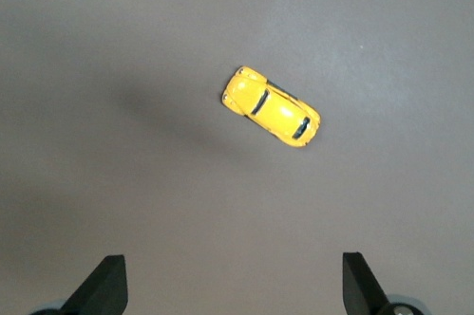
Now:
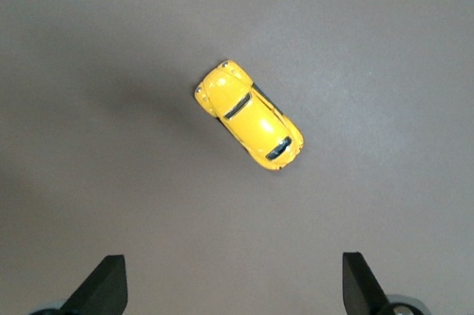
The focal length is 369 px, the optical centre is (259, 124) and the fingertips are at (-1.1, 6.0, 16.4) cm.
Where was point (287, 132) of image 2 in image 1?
[304, 113]
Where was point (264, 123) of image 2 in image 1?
[284, 110]
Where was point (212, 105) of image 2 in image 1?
[239, 106]
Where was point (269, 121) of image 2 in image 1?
[287, 108]
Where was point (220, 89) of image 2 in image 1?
[242, 92]
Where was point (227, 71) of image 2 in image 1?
[244, 76]
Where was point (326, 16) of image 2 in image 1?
[314, 9]
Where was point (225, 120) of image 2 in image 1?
[252, 115]
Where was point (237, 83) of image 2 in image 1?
[254, 84]
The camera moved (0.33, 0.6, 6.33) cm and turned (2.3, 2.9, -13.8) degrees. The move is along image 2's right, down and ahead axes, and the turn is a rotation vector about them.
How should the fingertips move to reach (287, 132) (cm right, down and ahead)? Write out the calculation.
In image 1: (304, 113)
Lens distortion: small
Corrected for the turn = (304, 113) rotated by (-2.3, -2.9, 13.8) degrees = (285, 136)
Shift in y = 136 − 132 = 4 px, too small to triangulate
Depth by eye ≈ 30.6 cm
Right of the camera = (x − centre x) × depth / focal length = (287 − 259) × 30.6 / 369 = 2.3 cm
Down from the camera = (y − centre y) × depth / focal length = (132 − 124) × 30.6 / 369 = 0.7 cm
Offset = (right, down, depth) − fingertips = (2.3, 0.7, 30.6) − (-1.1, 6.0, 16.4) = (3.4, -5.3, 14.2) cm
Is that point where the fingertips would close? no
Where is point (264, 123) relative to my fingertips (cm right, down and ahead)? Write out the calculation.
In image 1: (284, 110)
Lens distortion: small
Corrected for the turn = (284, 110) rotated by (-2.3, -2.9, 13.8) degrees = (266, 129)
Shift in y = 129 − 123 = 6 px, too small to triangulate
Depth by eye ≈ 29.9 cm
Right of the camera = (x − centre x) × depth / focal length = (264 − 259) × 29.9 / 369 = 0.4 cm
Down from the camera = (y − centre y) × depth / focal length = (123 − 124) × 29.9 / 369 = -0.1 cm
Offset = (right, down, depth) − fingertips = (0.4, -0.1, 29.9) − (-1.1, 6.0, 16.4) = (1.5, -6.1, 13.5) cm
Is that point where the fingertips would close? no
